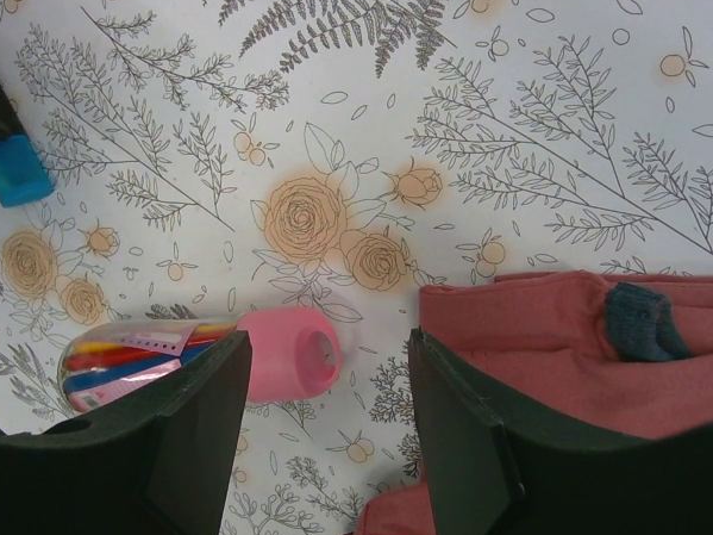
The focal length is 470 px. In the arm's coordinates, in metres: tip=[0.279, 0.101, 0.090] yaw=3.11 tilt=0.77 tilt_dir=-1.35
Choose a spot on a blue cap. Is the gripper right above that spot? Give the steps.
Blue cap: at (11, 165)
Going straight down, the gripper lands at: (369, 299)
Gap right in the image ≈ -0.191 m
Gap up in the image ≈ 0.067 m
Image right, in the arm's axes = (cos(yaw), sin(yaw)) = (cos(3.11), sin(3.11)) = (-1.000, 0.032)
Image up, in the arm's axes = (-sin(yaw), cos(yaw)) = (-0.032, -1.000)
Move = gap right × image right + gap up × image up = -0.191 × (-1.000, 0.032) + 0.067 × (-0.032, -1.000) = (0.189, -0.073) m
Target = tip + move = (0.279, 0.101) + (0.189, -0.073) = (0.468, 0.028) m
Distance to move = √(0.189² + (-0.073)²) = 0.203 m
Lined up (within 0.02 m)? 0.203 ≥ 0.02, so no
